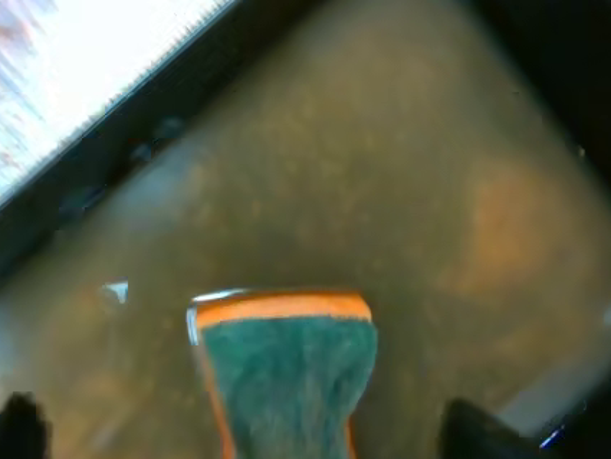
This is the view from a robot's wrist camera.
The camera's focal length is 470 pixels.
jaw tips to the green-and-orange sponge at pixel (x=285, y=389) forward along the gripper's axis: 3.1 centimeters
gripper lateral delta to the green-and-orange sponge at pixel (x=285, y=389): Right by 1.3 centimeters
